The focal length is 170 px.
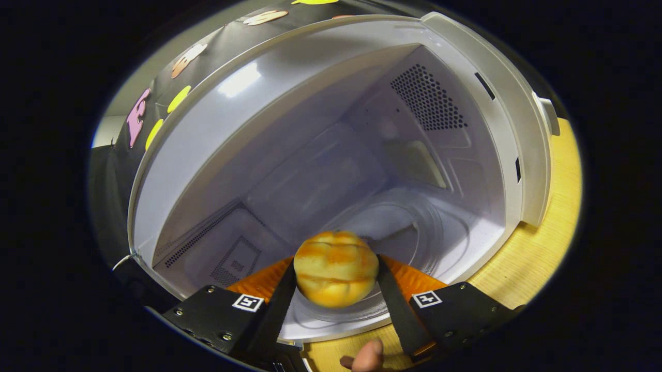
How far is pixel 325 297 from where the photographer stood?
9.1cm

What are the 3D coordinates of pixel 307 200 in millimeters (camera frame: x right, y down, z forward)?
(-47, 15, 291)

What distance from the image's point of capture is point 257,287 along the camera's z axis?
0.081 m

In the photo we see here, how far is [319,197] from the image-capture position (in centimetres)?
29.3

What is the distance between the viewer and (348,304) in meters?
0.094

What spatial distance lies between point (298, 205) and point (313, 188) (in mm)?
44

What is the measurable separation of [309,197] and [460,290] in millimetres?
264

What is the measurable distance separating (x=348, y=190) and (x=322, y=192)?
0.047 m

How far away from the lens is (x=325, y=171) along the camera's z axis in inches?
10.96

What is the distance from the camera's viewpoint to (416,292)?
2.78 inches

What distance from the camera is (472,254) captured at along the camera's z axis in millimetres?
101

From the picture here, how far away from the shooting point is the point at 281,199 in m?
0.281

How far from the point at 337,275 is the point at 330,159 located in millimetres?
215

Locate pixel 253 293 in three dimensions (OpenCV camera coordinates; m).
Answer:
(-0.048, 0.067, 0.073)

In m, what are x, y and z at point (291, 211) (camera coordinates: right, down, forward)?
(-0.077, 0.037, 0.292)

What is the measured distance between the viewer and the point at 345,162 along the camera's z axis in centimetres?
27.9
